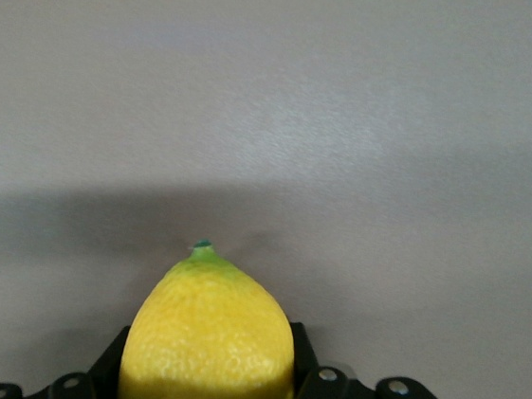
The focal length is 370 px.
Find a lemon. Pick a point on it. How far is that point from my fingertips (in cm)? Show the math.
Where the fingertips would meet: at (213, 337), depth ≈ 16.4 cm
Lemon: at (209, 354), depth ≈ 10.7 cm
Forward = object depth - fingertip depth = 10.7 - 16.4 = -5.7 cm
Right of the fingertips ≈ 0.2 cm
Down from the fingertips ≈ -1.6 cm
Total distance = sqrt(forward^2 + right^2 + down^2) = sqrt((-5.7)^2 + 0.2^2 + (-1.6)^2) = 5.9 cm
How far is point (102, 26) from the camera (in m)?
0.147
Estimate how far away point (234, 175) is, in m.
0.153
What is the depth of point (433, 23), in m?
0.149
